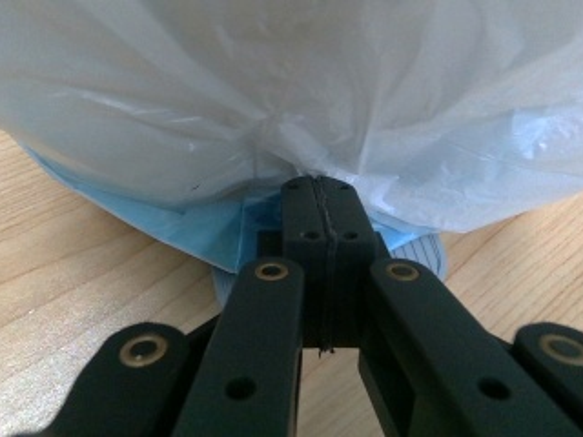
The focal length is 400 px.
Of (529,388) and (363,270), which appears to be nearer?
(529,388)

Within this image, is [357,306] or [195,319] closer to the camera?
[357,306]

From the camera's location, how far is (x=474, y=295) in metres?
0.124

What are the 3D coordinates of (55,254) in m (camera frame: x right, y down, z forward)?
(-0.069, 0.010, 0.113)

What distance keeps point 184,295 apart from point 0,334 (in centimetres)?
4.7

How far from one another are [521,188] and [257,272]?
0.282 feet

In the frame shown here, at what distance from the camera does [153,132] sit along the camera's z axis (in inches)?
3.55

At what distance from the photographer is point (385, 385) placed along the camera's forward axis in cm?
7.1

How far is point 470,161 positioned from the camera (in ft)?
0.357

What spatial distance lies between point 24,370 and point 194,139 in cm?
7.2

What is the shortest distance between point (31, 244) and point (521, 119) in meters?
0.139

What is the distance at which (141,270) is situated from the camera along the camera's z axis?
11.4 cm

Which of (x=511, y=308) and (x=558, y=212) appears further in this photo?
(x=558, y=212)

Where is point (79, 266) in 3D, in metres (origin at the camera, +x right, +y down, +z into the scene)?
(-0.061, 0.014, 0.112)

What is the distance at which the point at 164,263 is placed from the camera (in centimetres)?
11.7

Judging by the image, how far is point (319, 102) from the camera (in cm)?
9.2

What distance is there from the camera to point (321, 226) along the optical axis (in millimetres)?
84
